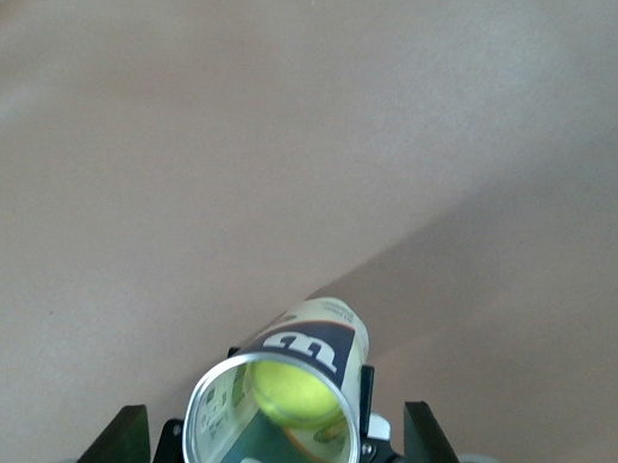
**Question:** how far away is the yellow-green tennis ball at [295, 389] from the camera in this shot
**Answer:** approximately 20.0 cm

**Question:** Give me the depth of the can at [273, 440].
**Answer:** approximately 19.5 cm

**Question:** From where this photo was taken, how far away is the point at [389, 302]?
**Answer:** approximately 38.9 cm

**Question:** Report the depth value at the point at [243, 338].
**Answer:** approximately 39.5 cm

